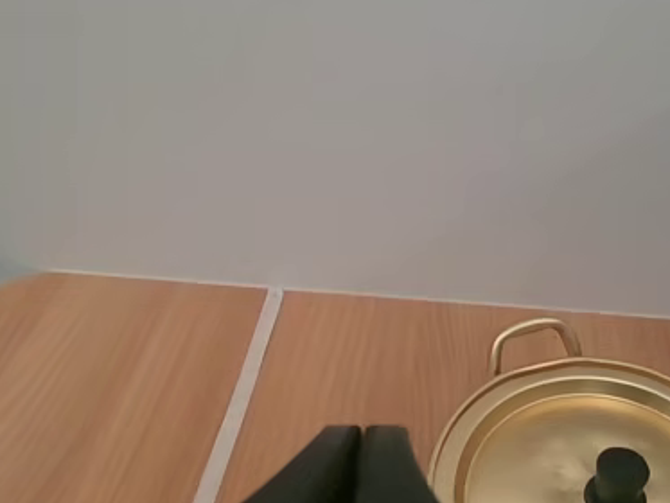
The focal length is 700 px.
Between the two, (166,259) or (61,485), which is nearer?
(61,485)

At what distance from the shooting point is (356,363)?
474 millimetres

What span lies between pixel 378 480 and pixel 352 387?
364 millimetres

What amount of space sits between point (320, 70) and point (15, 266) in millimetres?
310

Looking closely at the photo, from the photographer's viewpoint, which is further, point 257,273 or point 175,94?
point 257,273

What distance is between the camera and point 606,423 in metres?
0.336

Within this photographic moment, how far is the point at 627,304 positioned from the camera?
481mm

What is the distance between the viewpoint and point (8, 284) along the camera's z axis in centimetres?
56.2

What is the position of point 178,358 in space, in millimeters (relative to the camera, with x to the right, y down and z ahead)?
(-104, 73, 490)

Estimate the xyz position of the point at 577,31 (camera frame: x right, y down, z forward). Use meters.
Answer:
(0.129, -0.118, 0.360)

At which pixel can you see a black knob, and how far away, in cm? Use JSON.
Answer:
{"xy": [620, 482], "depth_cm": 27.8}

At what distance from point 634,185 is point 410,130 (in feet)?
0.473

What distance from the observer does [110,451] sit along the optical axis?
17.17 inches

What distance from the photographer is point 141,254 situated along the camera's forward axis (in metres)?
0.540

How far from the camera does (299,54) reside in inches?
15.95

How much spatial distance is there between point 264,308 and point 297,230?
66 mm

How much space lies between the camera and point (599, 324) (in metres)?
0.482
